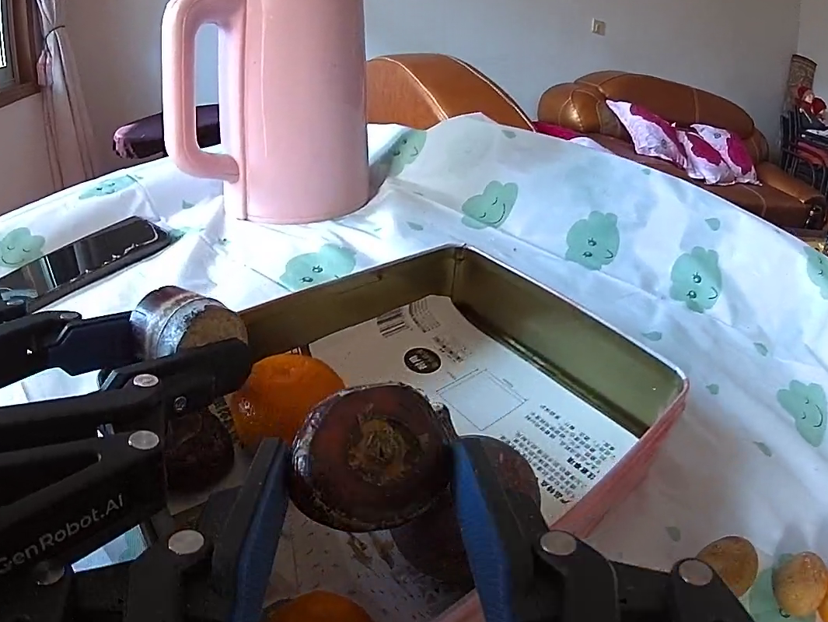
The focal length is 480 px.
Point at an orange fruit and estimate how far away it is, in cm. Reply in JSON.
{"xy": [285, 387], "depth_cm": 17.7}
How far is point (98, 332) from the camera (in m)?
0.144
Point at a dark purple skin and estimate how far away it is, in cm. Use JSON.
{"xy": [372, 460], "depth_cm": 10.9}
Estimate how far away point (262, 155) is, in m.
0.367
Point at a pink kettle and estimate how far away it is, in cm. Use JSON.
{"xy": [290, 28], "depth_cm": 31.0}
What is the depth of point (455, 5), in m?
2.016
